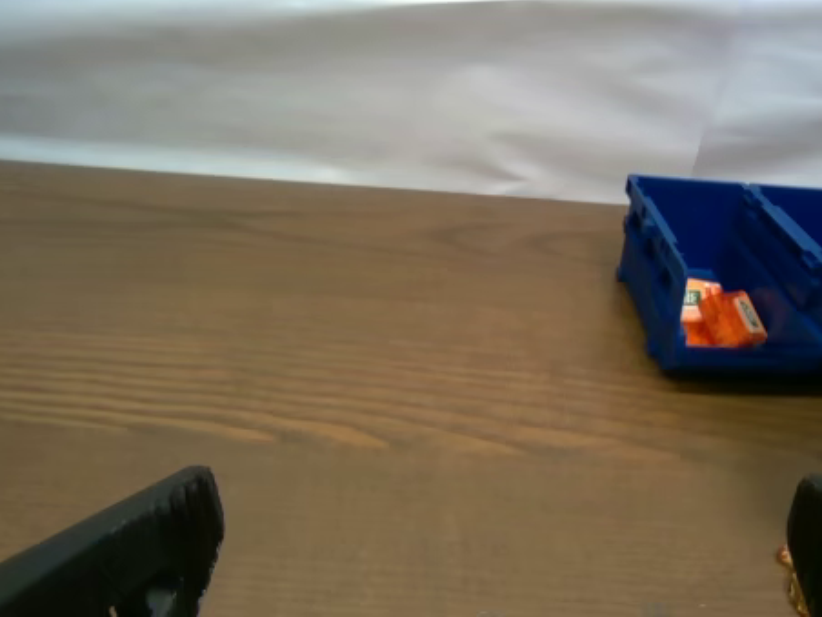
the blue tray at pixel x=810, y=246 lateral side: Right
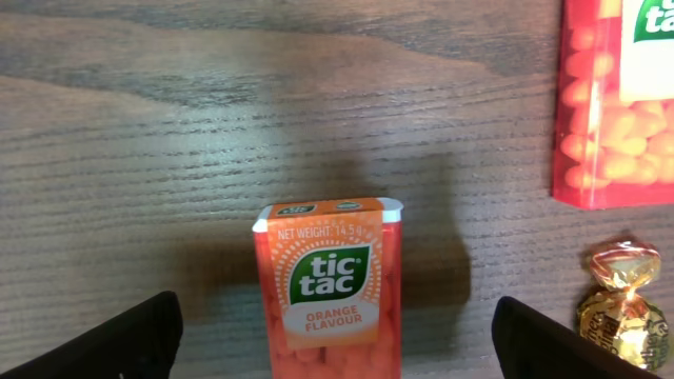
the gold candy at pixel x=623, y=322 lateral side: Right
